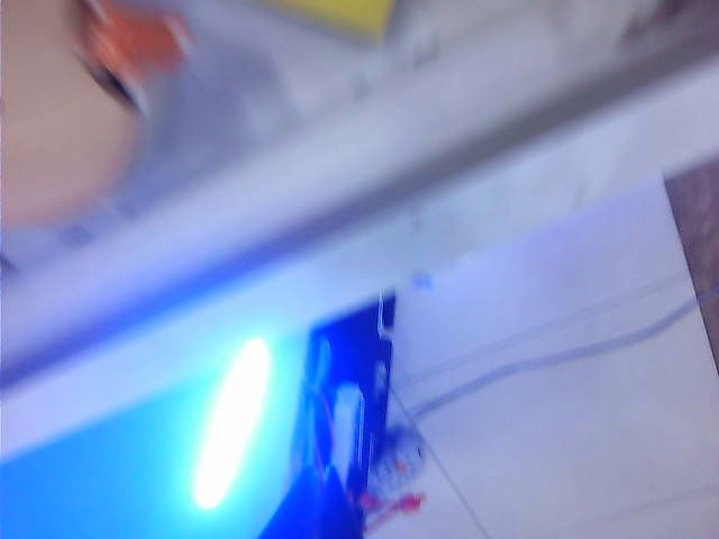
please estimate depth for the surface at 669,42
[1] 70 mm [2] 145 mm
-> [2]
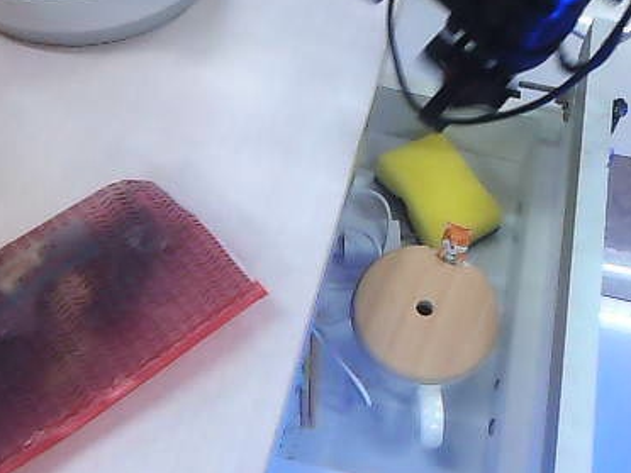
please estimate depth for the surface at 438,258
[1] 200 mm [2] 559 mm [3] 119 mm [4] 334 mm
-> [2]
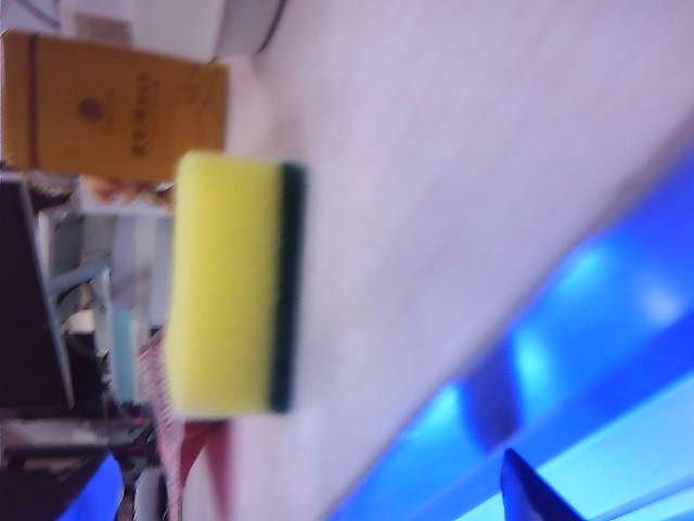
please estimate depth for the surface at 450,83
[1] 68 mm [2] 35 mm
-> [1]
